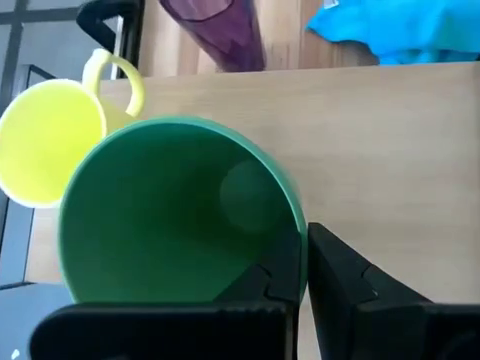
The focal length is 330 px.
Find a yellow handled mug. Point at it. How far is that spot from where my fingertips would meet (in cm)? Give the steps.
Where the fingertips would meet: at (308, 239), depth ≈ 11.0 cm
Yellow handled mug: at (57, 120), depth ≈ 23.8 cm
Forward = object depth - fingertip depth = 23.8 - 11.0 = 12.8 cm
Right of the fingertips ≈ -17.4 cm
Down from the fingertips ≈ -6.5 cm
Total distance = sqrt(forward^2 + right^2 + down^2) = sqrt(12.8^2 + (-17.4)^2 + (-6.5)^2) = 22.6 cm
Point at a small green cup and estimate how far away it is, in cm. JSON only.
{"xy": [181, 203], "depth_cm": 15.6}
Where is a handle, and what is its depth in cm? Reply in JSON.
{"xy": [101, 58], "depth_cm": 23.1}
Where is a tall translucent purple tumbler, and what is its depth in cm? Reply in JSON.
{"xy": [219, 21], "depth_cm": 31.3}
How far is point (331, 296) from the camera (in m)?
0.074
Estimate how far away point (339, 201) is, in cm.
26.1
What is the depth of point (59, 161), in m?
0.250
